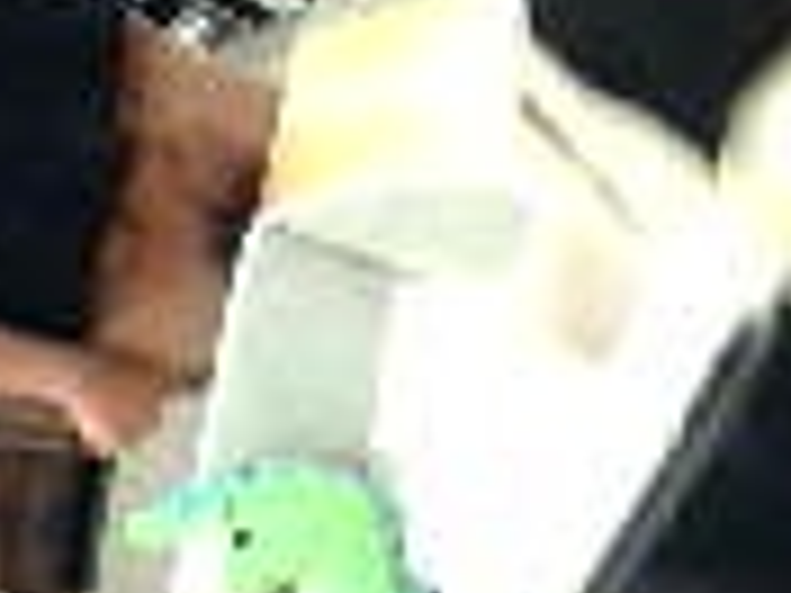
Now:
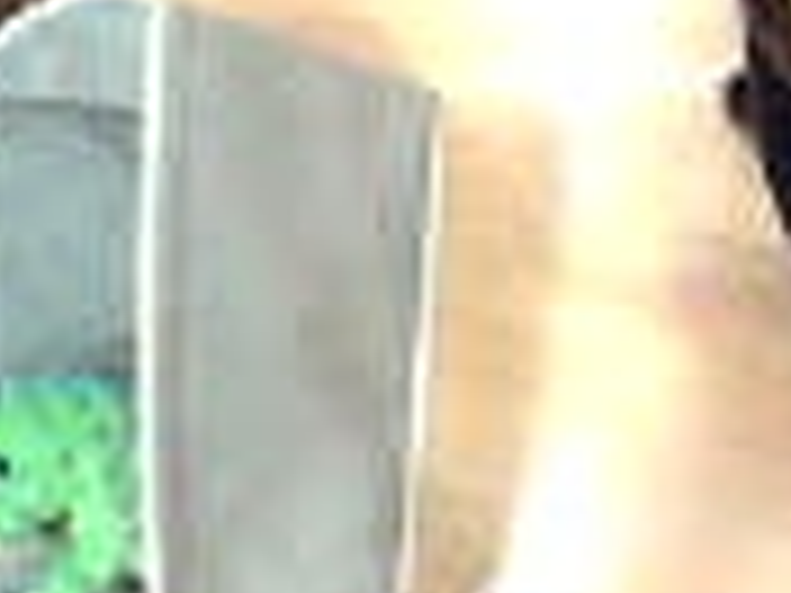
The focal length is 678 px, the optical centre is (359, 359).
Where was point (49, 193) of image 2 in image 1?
[318, 320]
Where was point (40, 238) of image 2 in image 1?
[302, 352]
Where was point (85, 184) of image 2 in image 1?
[340, 316]
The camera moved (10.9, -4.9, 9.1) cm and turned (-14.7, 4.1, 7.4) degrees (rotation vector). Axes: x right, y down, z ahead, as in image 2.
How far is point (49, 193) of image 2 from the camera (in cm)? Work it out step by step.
Match in image 1: (318, 320)
Lens distortion: too large to triangulate
Estimated depth ≈ 38.8 cm
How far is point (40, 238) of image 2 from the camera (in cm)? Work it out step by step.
Match in image 1: (302, 352)
Lens distortion: too large to triangulate
Estimated depth ≈ 38.9 cm
